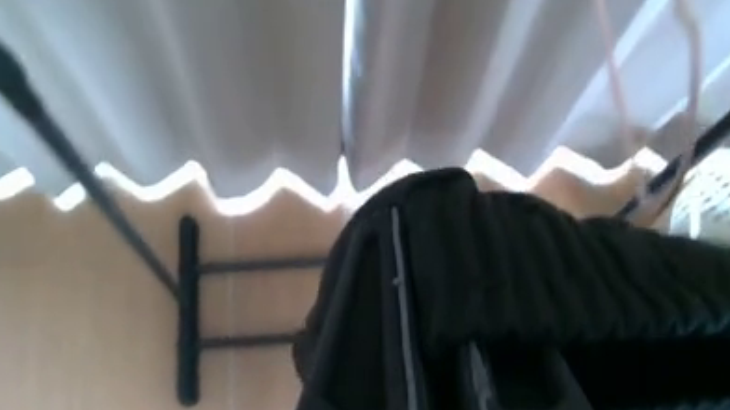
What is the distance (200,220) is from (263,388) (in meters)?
0.40

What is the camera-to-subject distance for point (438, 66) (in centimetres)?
105.2

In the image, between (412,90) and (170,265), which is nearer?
(412,90)

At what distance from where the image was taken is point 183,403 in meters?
1.20

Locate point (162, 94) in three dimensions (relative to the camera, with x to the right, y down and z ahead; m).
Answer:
(-0.336, -0.184, 1.043)

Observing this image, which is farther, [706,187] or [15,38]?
[706,187]

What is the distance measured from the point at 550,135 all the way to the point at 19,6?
3.001ft

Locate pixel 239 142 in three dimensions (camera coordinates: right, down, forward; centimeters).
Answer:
(-23.8, -11.8, 118.6)

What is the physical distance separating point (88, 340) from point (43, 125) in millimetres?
768

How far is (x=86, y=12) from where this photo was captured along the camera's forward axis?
0.84 meters

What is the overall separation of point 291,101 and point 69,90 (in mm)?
357

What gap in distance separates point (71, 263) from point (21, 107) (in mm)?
828

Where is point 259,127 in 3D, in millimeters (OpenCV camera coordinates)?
(-197, -145, 1176)

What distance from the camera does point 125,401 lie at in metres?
1.20

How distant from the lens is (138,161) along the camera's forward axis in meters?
1.26

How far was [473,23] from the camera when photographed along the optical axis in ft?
3.00

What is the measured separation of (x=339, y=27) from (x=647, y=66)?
1.803 ft

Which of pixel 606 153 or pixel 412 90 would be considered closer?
pixel 412 90

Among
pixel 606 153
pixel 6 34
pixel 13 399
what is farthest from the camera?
pixel 606 153

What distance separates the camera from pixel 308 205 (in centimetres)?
139.7

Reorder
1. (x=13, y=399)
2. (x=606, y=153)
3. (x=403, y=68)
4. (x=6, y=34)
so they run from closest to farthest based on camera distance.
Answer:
(x=6, y=34) → (x=403, y=68) → (x=13, y=399) → (x=606, y=153)

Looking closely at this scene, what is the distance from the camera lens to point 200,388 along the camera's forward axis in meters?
1.22

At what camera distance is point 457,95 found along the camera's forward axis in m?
1.08
